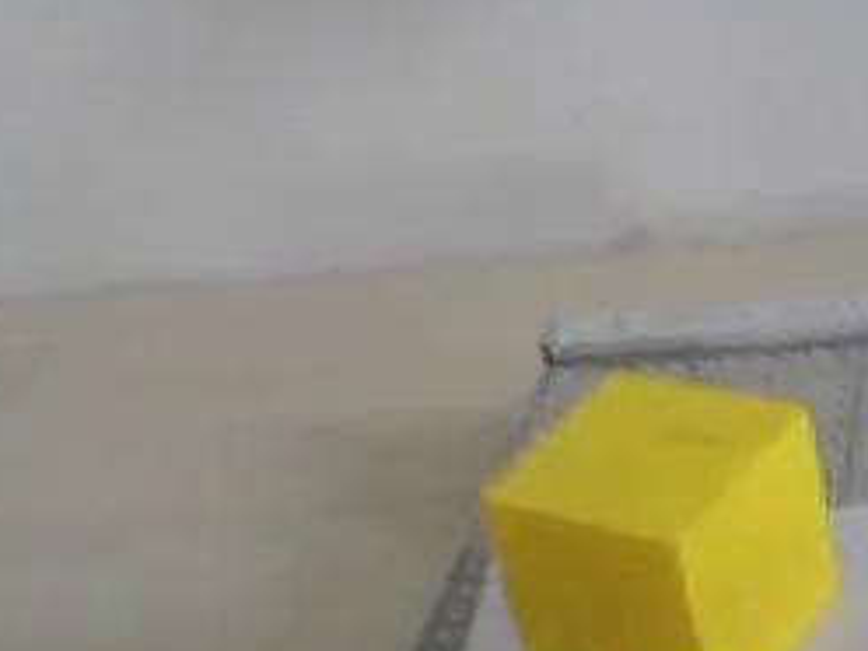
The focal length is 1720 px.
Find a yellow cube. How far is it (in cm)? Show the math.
Position in the image: (659, 526)
Edge pixels: (499, 550), (826, 521)
Apparent span = √((826 − 499)² + (550 − 521)²) = 328 px
Actual span ≈ 8.3 cm
Distance from the camera = focal length × actual span / apparent span = 1720 × 8.3 / 328 = 43.5 cm
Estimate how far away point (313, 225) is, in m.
0.781
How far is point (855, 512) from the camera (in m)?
0.484
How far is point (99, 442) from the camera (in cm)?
70.0
